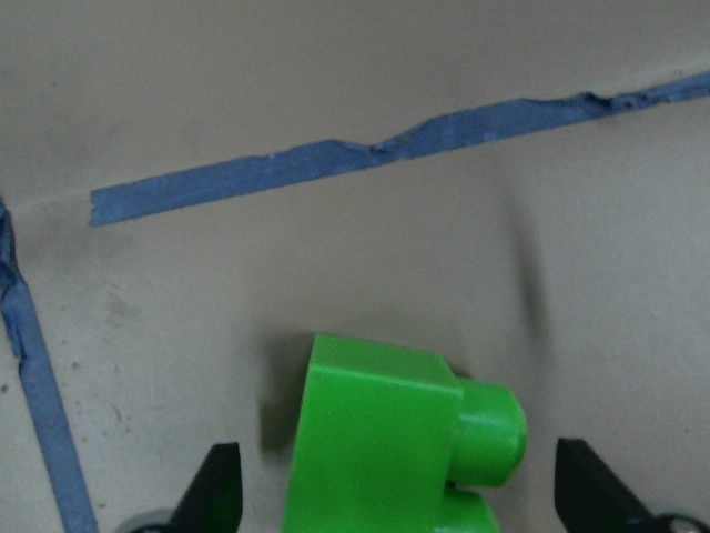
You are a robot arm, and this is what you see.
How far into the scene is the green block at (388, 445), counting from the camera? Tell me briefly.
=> In camera coordinates, the green block at (388, 445) has a depth of 0.121 m.
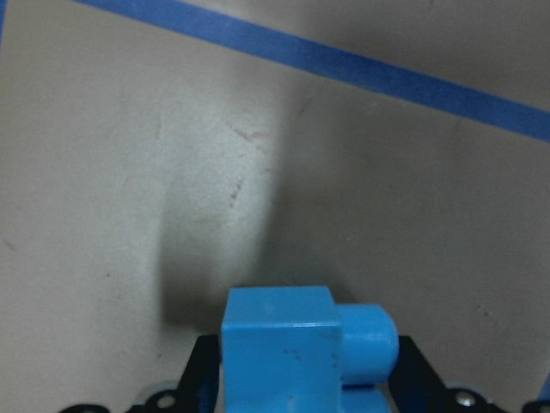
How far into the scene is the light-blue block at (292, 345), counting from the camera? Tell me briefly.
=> In camera coordinates, the light-blue block at (292, 345) has a depth of 0.117 m.
